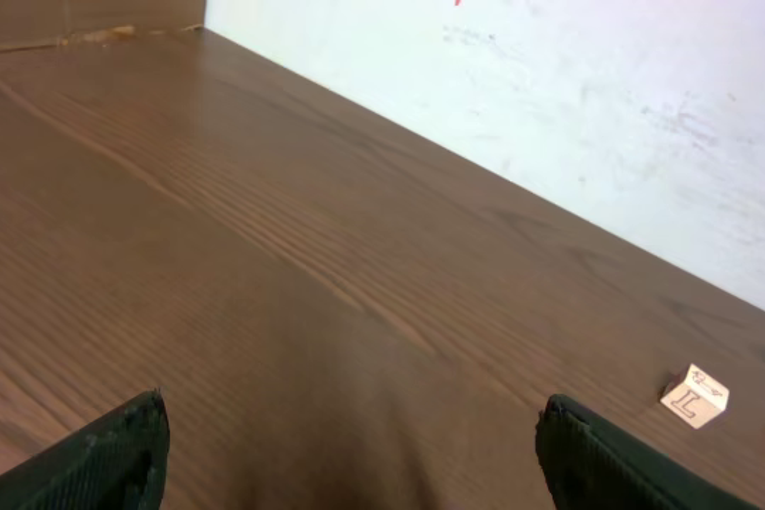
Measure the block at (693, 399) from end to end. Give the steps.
Real span ~ 3.8 cm
Opposite edges: (681, 416), (711, 377)
Span in pixels = sqrt((711 - 681)**2 + (416 - 377)**2) = 49 px
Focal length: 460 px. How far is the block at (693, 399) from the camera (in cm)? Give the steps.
Depth = focal length * real span / span in pixels = 460 * 3.8 / 49 = 35.7 cm
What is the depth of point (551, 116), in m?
0.537
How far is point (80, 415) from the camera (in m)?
0.224
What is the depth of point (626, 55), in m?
0.479
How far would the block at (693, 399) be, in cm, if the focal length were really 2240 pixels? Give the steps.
Depth = focal length * real span / span in pixels = 2240 * 3.8 / 49 = 173.7 cm
